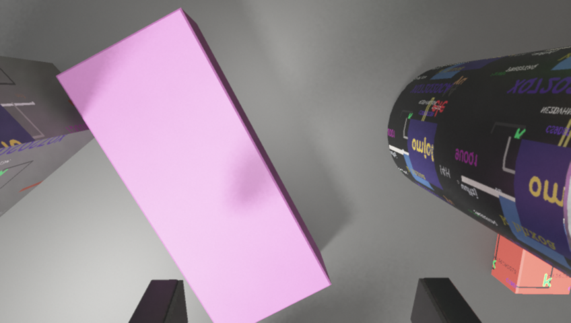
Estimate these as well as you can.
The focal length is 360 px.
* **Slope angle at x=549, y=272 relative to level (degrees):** 0
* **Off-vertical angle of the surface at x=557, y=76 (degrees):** 0
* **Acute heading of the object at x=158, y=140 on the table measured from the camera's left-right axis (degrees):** 63
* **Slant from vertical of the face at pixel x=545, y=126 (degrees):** 0
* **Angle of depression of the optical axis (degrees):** 79
